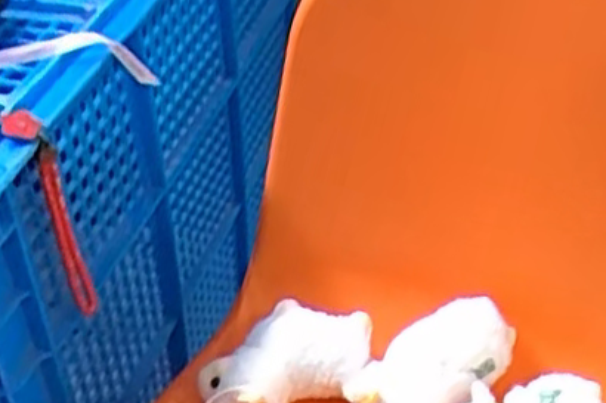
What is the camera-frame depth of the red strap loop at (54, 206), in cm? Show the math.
Opposite edges: (9, 110), (96, 313)
Physical size parallel to the image plane: about 13.5 cm
Size in the image = sqrt((96 - 9)^2 + (313 - 110)^2) = 221 px
Focal length: about 950 px
Depth = focal length * physical size / size in the image = 950 * 13.5 / 221 = 58.0 cm
